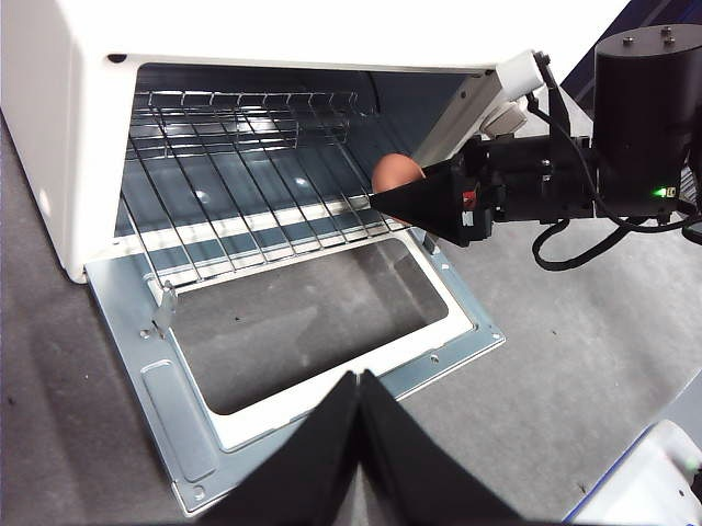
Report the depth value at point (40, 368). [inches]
11.9 in

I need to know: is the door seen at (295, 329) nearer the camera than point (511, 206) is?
no

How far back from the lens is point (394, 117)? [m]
0.506 m

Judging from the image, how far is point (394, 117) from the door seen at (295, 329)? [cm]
24.4 cm

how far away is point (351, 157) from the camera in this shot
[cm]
50.9 cm

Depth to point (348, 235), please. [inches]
16.9 in

